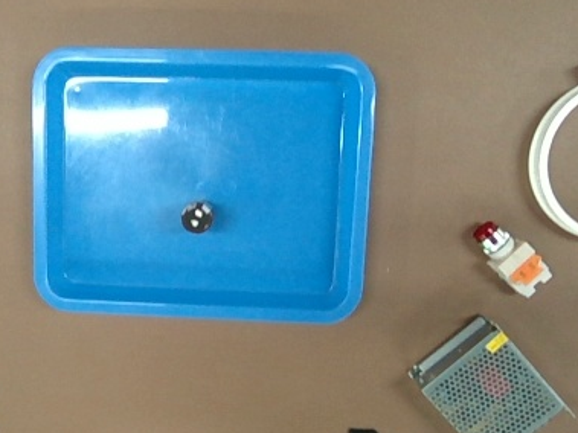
is the blue tray over 15 cm wide
Answer yes or no.
Yes.
